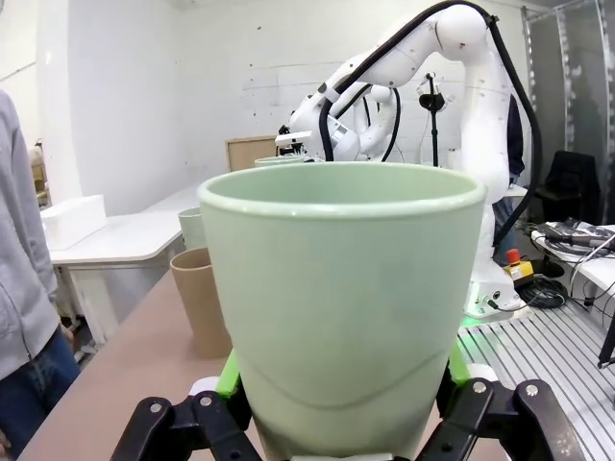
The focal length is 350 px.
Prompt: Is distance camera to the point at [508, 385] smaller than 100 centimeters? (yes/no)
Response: yes

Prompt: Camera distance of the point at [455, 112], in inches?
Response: Maybe 122.6 inches.

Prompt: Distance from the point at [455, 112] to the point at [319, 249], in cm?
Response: About 359.8 centimeters, straight-line.

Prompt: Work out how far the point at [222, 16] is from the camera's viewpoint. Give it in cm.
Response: Roughly 295.6 centimeters.

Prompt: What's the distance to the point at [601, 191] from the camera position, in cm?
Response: 223.2 centimeters, roughly.

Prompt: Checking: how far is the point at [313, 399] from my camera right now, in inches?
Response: It's 3.2 inches away.

